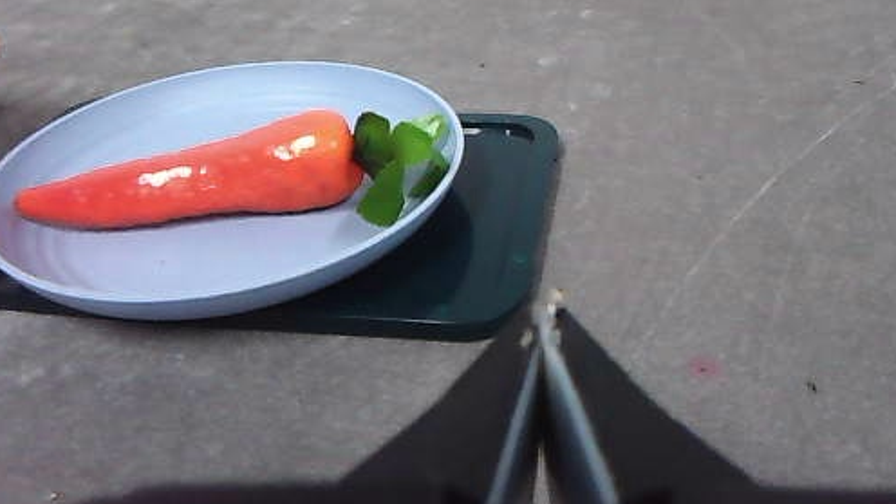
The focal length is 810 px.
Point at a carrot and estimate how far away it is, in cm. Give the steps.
Position in the image: (288, 165)
Edge pixels: (71, 225), (353, 148)
Apparent size = sqrt((353 - 71)**2 + (225 - 148)**2) = 292 px
Real size ~ 11.7 cm
Distance = focal length * real size / apparent size = 810 * 11.7 / 292 = 32.5 cm
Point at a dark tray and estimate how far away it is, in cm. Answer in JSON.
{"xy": [461, 277], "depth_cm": 32.2}
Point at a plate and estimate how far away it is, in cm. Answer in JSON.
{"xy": [224, 264], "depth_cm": 32.6}
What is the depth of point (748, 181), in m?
0.39
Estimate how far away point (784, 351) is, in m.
0.29
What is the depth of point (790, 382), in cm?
28.0
